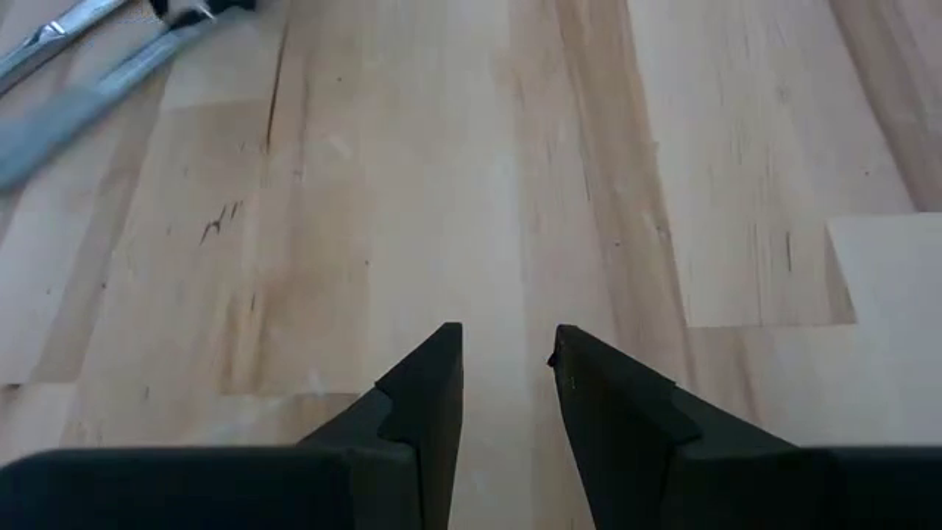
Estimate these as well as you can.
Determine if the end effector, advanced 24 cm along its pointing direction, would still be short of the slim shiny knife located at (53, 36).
No
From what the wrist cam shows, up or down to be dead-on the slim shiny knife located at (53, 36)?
Up
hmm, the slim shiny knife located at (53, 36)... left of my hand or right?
Left
